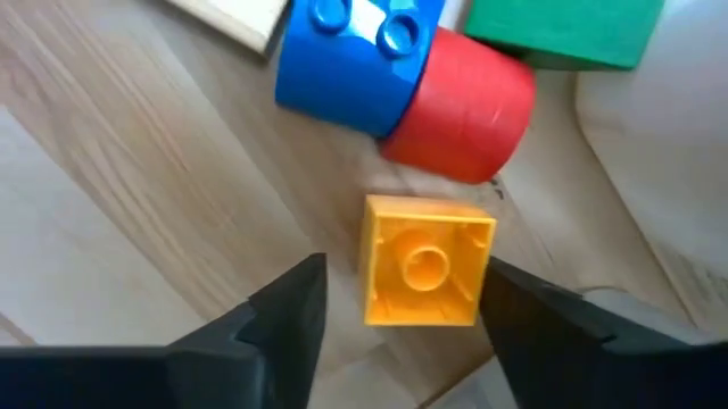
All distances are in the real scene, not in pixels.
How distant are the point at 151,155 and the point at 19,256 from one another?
49 millimetres

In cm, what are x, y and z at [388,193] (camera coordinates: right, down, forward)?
(0.6, -0.4, 11.4)

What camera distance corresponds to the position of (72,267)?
0.107 metres

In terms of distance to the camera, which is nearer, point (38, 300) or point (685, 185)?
point (685, 185)

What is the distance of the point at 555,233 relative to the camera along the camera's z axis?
0.126 metres

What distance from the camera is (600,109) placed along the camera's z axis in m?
0.101

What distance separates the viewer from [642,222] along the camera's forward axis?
0.116 metres

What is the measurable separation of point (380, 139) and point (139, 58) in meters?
0.066

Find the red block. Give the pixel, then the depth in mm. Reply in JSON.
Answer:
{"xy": [466, 108], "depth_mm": 90}

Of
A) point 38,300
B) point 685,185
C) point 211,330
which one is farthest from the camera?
point 38,300

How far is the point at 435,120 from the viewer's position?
0.294ft

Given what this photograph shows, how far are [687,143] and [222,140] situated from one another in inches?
4.40

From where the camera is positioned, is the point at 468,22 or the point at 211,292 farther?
the point at 211,292

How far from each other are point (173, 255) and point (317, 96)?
0.215 feet

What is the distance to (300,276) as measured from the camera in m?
0.088

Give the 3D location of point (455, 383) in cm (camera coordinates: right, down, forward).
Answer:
(3.3, 6.7, 13.9)

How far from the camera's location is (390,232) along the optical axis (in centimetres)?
9.7

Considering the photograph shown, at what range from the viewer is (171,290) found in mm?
113
